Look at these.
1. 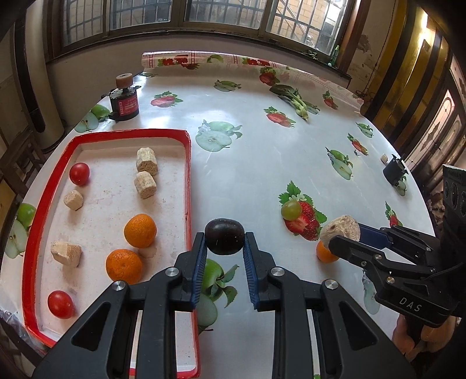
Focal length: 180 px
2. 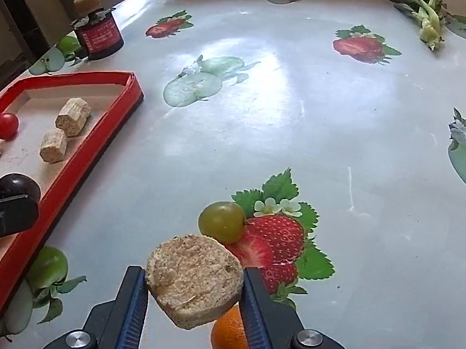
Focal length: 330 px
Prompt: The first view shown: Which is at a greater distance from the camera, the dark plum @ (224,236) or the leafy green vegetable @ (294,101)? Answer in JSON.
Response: {"result": "leafy green vegetable"}

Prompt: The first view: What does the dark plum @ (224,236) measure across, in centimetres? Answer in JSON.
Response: {"result_cm": 2.6}

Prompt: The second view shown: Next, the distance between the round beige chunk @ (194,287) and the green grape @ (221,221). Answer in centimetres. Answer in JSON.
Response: {"result_cm": 8.3}

